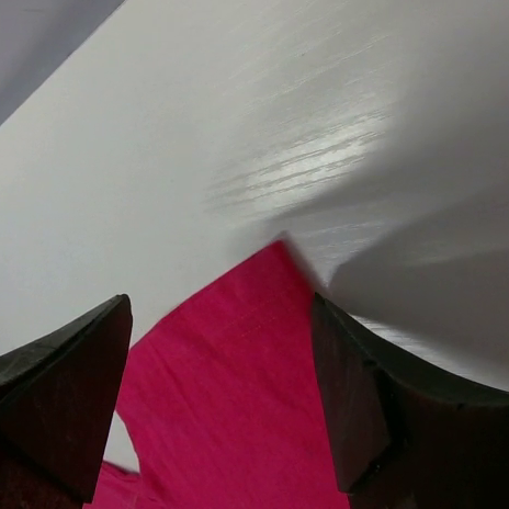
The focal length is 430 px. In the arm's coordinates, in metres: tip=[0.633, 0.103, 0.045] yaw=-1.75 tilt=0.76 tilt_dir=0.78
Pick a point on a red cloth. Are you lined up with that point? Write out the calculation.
Red cloth: at (221, 410)
Going straight down, the gripper lands at: (246, 279)
Error right in the picture ≈ -0.015 m
Error up in the picture ≈ -0.080 m
Picture right, in the arm's axes = (cos(yaw), sin(yaw)) = (cos(-1.75), sin(-1.75)) = (-0.178, -0.984)
Picture up, in the arm's axes = (-sin(yaw), cos(yaw)) = (0.984, -0.178)
Move = error right × picture right + error up × picture up = -0.015 × (-0.178, -0.984) + (-0.080) × (0.984, -0.178) = (-0.076, 0.029) m
New position = tip + move = (0.633, 0.103) + (-0.076, 0.029) = (0.557, 0.132) m
Length of the move = √((-0.076)² + 0.029²) = 0.081 m
Lined up (within 0.02 m)? 0.081 ≥ 0.02, so no
